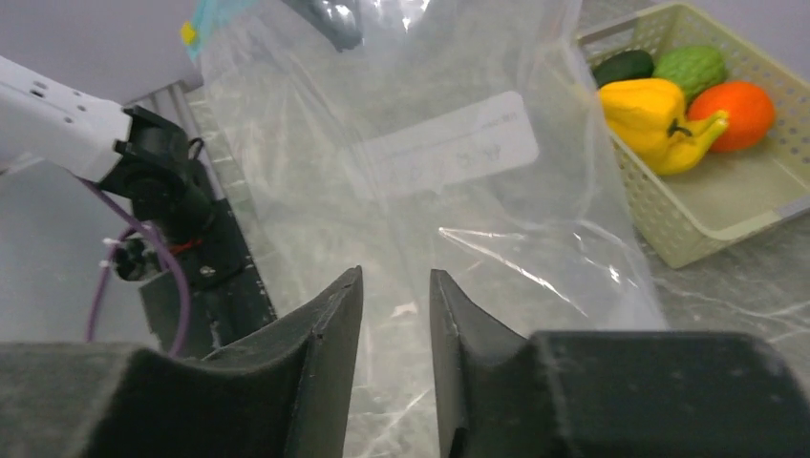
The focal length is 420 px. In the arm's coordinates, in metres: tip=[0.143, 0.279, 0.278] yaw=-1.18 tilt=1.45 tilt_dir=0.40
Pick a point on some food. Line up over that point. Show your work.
Food: pixel (671, 142)
Where the gripper would land: (446, 410)
Gap right in the image: about 0.247 m
Gap up in the image: about 0.241 m
Image right, in the arm's axes = (cos(yaw), sin(yaw)) = (cos(-1.18), sin(-1.18)) = (0.381, -0.925)
Image up, in the arm's axes = (-sin(yaw), cos(yaw)) = (0.925, 0.381)
Move = gap right * image right + gap up * image up = 0.247 * (0.381, -0.925) + 0.241 * (0.925, 0.381) = (0.317, -0.137) m
Goal = tip + move = (0.143, 0.279) + (0.317, -0.137) = (0.460, 0.142) m
Distance to move = sqrt(0.317^2 + (-0.137)^2) = 0.345 m
Lined up to begin with (within 0.02 m)? 0.345 >= 0.02, so no
